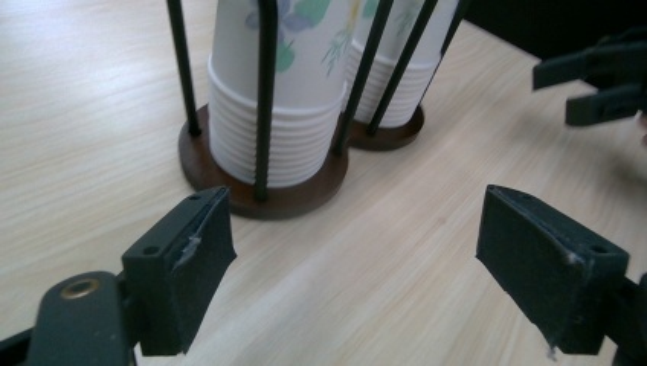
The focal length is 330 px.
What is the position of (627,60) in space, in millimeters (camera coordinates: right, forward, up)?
(242, 262, 98)

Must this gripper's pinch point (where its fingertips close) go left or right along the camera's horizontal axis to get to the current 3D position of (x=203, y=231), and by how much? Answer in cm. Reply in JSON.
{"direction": "left", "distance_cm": 3.8}

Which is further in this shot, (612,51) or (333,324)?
(612,51)

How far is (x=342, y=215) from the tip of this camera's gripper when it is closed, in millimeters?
90

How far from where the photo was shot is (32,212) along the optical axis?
0.527ft

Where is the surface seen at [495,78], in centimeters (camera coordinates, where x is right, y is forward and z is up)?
(20.6, 39.6, 12.6)

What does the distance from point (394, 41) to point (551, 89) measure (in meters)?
0.322

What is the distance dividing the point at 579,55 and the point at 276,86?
282mm

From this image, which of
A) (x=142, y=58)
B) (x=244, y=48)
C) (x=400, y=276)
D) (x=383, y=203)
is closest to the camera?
(x=244, y=48)

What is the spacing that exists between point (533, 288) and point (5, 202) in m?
0.221

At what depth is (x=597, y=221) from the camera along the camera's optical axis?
0.846 ft

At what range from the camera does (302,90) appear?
0.150 m

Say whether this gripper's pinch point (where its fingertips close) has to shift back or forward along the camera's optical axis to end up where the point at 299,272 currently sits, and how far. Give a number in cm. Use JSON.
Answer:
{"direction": "forward", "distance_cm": 5.8}

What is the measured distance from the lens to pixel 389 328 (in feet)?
0.533

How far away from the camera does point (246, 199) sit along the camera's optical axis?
18.2 cm

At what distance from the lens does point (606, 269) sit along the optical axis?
0.197 feet

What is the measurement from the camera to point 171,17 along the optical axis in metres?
0.141

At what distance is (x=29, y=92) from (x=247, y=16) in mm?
182

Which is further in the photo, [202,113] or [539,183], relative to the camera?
[539,183]

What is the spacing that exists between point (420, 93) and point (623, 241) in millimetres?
191

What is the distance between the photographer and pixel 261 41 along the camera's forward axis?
113 millimetres

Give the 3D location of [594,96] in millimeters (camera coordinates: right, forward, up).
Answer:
(184, 224, 59)

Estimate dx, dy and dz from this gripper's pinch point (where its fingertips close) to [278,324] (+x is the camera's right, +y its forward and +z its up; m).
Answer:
(-0.030, 0.038, -0.057)

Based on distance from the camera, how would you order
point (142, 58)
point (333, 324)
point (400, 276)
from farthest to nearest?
1. point (142, 58)
2. point (400, 276)
3. point (333, 324)

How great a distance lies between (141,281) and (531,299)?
0.083 metres

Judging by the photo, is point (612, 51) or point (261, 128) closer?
point (261, 128)

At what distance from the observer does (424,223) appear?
8.44 inches
